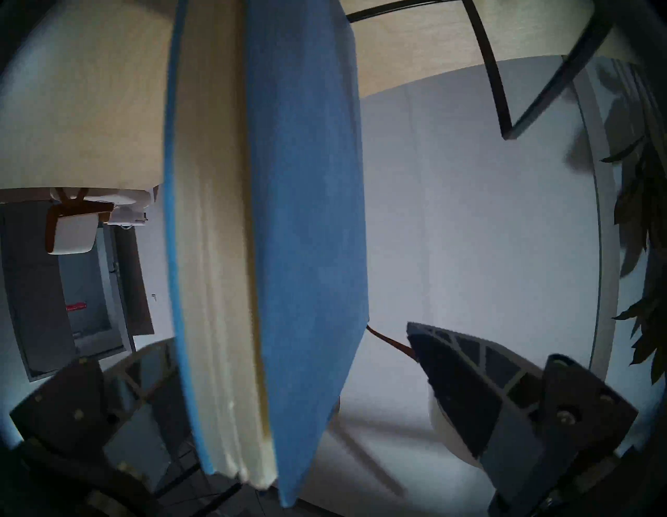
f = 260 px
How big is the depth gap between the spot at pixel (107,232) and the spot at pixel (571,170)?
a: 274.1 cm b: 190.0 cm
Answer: b
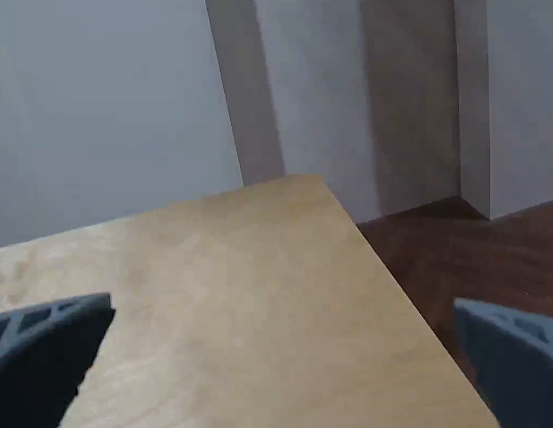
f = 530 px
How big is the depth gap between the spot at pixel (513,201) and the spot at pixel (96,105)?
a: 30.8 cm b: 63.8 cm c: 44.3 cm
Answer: c
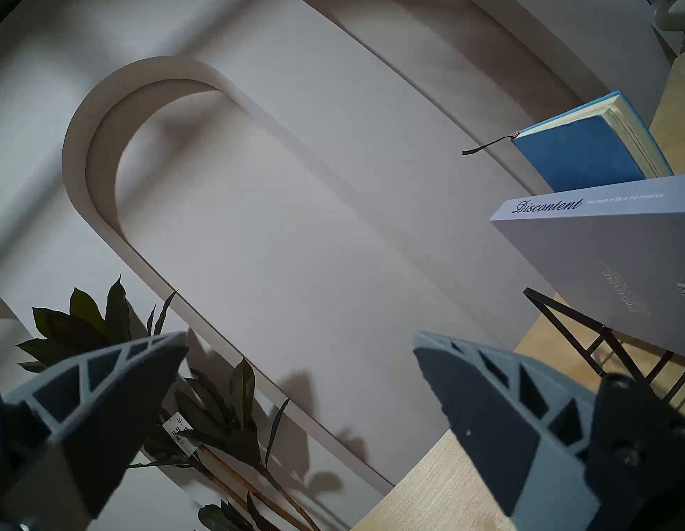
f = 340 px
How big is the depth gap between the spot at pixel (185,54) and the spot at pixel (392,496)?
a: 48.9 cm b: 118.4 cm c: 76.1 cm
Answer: c
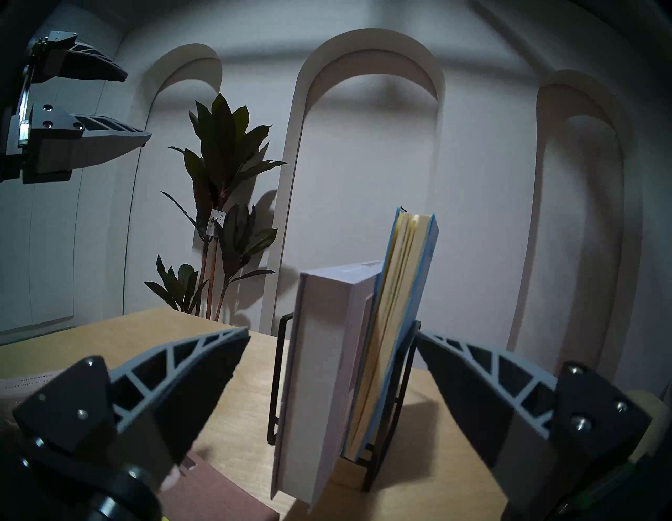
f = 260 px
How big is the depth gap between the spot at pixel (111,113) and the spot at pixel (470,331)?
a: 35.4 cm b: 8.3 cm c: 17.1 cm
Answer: a
